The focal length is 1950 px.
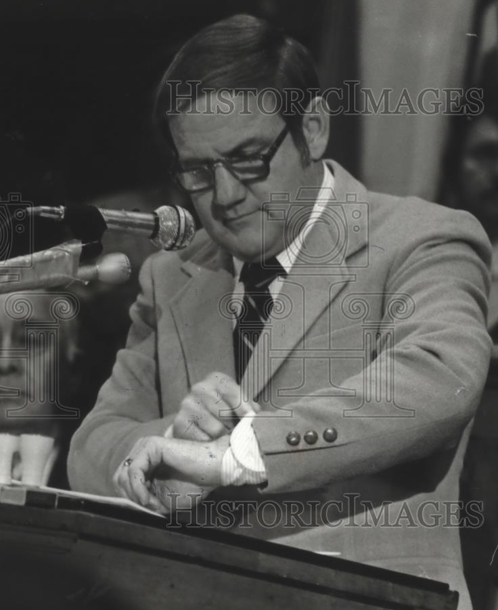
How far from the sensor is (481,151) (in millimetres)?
4468

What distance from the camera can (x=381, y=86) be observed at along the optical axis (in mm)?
4505

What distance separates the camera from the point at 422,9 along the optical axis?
177 inches

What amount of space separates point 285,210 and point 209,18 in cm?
49

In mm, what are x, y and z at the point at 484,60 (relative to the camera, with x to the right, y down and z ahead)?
(544, -564, 4489)

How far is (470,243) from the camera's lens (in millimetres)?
4339

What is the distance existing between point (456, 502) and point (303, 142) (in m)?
0.89

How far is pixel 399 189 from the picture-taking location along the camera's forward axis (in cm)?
447

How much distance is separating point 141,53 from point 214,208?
1.44 ft

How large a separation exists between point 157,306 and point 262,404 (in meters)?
0.41

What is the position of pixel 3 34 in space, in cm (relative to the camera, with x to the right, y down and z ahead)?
(-59, -65, 471)

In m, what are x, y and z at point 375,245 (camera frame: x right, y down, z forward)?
(0.28, -0.13, 4.37)

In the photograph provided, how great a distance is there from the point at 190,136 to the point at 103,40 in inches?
14.6

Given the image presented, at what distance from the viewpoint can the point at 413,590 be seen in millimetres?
3796

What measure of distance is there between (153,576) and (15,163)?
1223 mm

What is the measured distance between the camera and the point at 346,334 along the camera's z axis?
433 cm

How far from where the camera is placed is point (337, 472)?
4.12 meters

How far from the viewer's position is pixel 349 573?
3.83m
